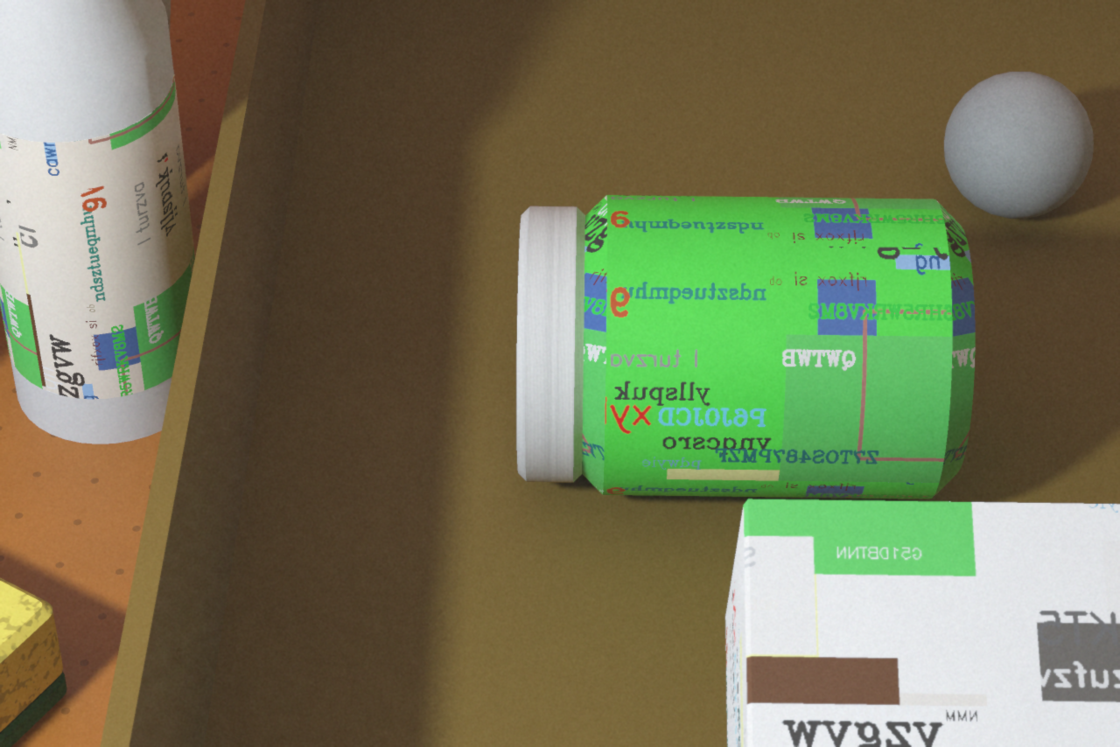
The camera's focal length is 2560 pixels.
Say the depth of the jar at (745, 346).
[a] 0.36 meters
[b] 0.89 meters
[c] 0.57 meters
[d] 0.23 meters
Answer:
c
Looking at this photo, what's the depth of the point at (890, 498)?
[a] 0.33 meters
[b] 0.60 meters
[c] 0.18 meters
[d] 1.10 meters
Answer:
b
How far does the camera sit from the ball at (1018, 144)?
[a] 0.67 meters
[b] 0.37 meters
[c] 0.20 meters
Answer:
a
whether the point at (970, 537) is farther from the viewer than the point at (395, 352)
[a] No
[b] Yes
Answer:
a
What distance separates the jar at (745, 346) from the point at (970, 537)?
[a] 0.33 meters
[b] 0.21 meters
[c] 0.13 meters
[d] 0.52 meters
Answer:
c
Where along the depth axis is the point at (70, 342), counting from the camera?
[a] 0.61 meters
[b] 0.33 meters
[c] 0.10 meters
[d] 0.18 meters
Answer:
a
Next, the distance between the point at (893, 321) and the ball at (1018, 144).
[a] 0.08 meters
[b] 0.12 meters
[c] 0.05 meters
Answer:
b
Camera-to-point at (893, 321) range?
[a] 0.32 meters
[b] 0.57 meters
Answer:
b
